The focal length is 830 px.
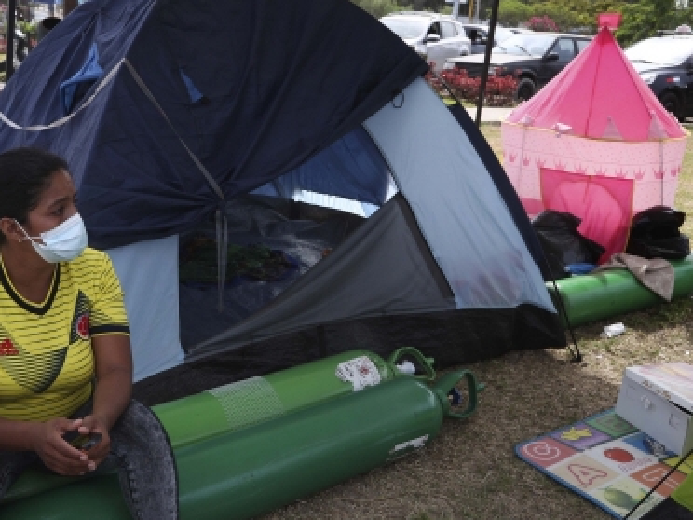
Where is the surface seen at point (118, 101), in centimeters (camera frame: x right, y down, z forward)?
(-91, -63, 327)

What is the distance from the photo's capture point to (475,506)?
306 cm

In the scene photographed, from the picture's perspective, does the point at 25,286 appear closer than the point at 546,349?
Yes

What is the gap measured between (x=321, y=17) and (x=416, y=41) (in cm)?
1324

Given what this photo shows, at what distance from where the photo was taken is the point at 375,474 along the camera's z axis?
319 cm

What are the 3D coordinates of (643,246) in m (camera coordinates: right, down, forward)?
(1.87, -0.08, 5.45)

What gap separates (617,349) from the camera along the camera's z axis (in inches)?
182

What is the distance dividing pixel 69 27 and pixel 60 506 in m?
2.78

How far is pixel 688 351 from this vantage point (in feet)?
15.2

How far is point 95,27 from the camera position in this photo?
3989 mm

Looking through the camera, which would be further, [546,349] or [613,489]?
[546,349]

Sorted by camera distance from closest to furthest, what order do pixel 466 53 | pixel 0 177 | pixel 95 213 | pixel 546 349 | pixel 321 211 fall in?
pixel 0 177, pixel 95 213, pixel 546 349, pixel 321 211, pixel 466 53

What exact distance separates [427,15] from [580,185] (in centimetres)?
1288

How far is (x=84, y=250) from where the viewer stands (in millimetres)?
2365

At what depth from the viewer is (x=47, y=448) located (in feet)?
6.87

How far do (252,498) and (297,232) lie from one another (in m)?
2.73

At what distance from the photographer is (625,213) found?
572 cm

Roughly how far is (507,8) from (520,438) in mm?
40524

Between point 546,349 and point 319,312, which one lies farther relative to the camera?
point 546,349

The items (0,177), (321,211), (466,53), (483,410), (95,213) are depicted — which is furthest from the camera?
(466,53)

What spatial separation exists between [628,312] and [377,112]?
7.00ft

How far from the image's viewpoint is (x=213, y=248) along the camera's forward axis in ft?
15.4

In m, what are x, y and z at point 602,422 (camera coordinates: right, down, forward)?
(1.12, 0.72, 3.75)
